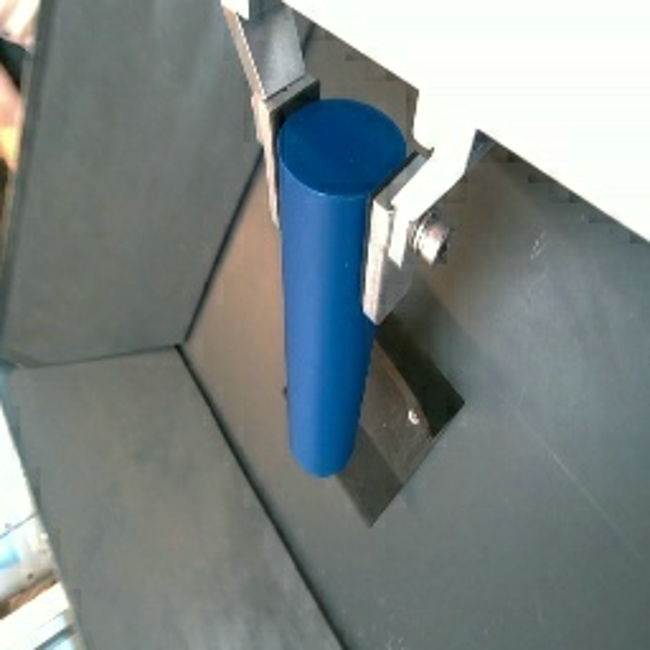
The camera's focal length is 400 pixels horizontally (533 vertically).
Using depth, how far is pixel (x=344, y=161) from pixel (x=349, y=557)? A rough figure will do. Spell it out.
Three hundred forty-five millimetres.

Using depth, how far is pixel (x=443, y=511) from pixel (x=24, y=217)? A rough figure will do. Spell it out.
Four hundred ninety millimetres.

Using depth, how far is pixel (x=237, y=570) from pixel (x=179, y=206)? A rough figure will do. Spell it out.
Three hundred one millimetres.

